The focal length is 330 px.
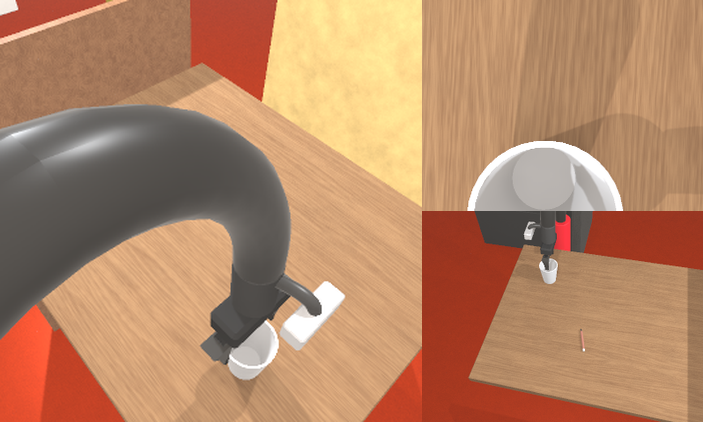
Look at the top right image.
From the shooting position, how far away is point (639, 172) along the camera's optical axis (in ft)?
0.780

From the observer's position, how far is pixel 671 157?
9.41 inches

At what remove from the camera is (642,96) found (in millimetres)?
237

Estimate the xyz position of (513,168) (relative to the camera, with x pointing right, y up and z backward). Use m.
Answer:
(-0.034, -0.043, -0.224)

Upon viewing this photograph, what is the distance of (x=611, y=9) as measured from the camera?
23.5 centimetres

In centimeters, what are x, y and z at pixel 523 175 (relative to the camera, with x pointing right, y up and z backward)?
(-2.8, -4.9, -22.8)

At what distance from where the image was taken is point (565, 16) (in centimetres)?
23.3

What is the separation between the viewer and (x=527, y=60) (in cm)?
23.2

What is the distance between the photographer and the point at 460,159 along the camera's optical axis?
0.229 metres

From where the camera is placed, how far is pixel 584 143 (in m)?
0.235

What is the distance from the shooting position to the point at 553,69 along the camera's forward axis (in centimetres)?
23.3
